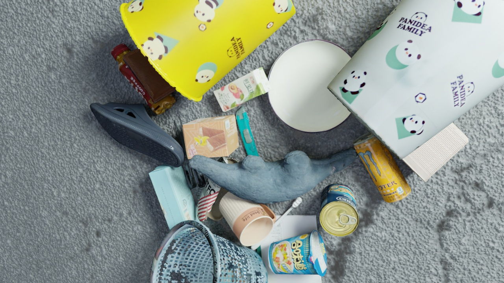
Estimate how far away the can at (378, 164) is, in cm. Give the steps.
Edges: (363, 135), (400, 200)
Real span parallel to the image plane ≈ 15.4 cm
Span in pixels = √((400 - 363)² + (200 - 135)²) = 75 px
Focal length ≈ 360 px
Depth = focal length × real span / span in pixels = 360 × 15.4 / 75 = 73.9 cm
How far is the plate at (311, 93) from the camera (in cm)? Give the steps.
Edges: (309, 39), (309, 132)
Real span parallel to the image plane ≈ 19.4 cm
Span in pixels = 132 - 39 = 93 px
Depth = focal length × real span / span in pixels = 360 × 19.4 / 93 = 75.1 cm
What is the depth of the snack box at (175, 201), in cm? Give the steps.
Edges: (163, 165), (183, 221)
Real span parallel to the image plane ≈ 14.1 cm
Span in pixels = √((183 - 163)² + (221 - 165)²) = 59 px
Depth = focal length × real span / span in pixels = 360 × 14.1 / 59 = 86.0 cm
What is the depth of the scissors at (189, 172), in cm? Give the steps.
Edges: (176, 131), (202, 187)
Real span parallel to the image plane ≈ 14.4 cm
Span in pixels = √((202 - 176)² + (187 - 131)²) = 62 px
Depth = focal length × real span / span in pixels = 360 × 14.4 / 62 = 83.6 cm
